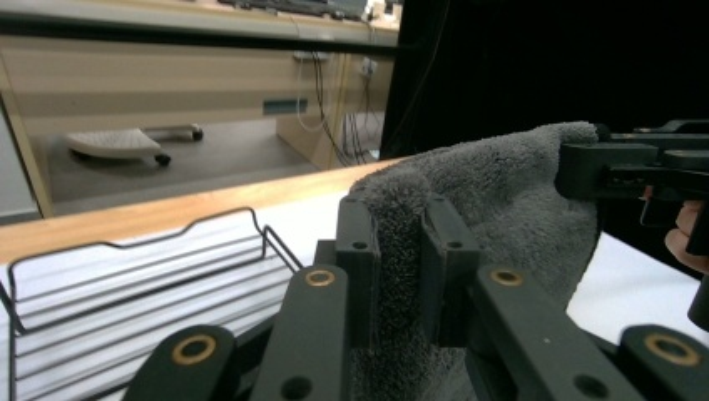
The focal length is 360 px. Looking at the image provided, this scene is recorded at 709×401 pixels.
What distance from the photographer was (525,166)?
138 mm

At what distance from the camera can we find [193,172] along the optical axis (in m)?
1.663

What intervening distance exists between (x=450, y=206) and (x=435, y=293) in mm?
26

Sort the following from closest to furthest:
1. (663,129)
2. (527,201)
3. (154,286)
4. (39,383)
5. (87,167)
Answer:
1. (527,201)
2. (663,129)
3. (39,383)
4. (154,286)
5. (87,167)

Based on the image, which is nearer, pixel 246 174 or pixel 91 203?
pixel 91 203

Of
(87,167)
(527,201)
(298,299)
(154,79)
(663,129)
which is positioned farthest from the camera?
(87,167)

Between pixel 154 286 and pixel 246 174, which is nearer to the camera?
pixel 154 286

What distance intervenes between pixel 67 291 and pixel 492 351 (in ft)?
1.214

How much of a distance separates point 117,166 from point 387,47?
1.268 m

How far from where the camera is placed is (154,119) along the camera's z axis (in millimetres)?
1282

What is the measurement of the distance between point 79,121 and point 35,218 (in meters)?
0.350

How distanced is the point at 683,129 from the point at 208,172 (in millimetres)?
1722

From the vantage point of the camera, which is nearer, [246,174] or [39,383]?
[39,383]

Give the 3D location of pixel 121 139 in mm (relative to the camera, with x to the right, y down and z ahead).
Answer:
(-1016, -264, 1576)

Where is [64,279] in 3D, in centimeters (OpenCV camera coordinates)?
(-25.8, 7.2, 32.1)

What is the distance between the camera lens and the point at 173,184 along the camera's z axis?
1.546m

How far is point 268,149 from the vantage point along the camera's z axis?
78.74 inches

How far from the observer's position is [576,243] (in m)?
0.155

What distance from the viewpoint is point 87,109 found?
114.8 cm

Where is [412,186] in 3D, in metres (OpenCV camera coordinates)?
(0.016, -0.004, 0.101)

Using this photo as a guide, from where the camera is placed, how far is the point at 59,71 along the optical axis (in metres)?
1.065

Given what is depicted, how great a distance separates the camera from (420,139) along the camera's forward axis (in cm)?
157.6

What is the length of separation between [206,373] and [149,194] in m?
1.616
